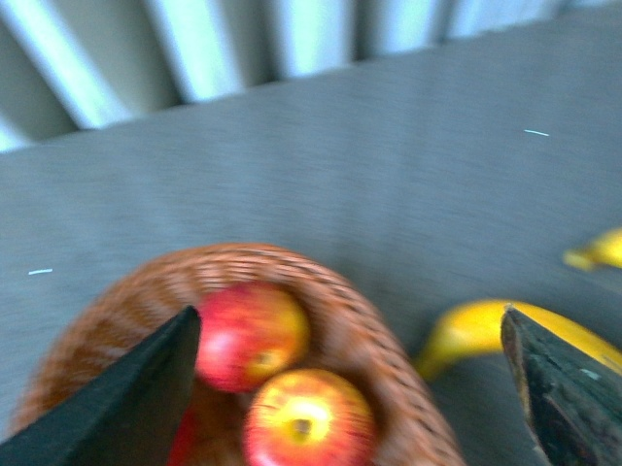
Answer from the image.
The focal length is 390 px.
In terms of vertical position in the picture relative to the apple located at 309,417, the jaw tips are further up.
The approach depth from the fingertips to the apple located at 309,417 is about 0.055 metres.
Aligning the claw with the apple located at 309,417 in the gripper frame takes 0.009 metres left and 0.119 metres down.
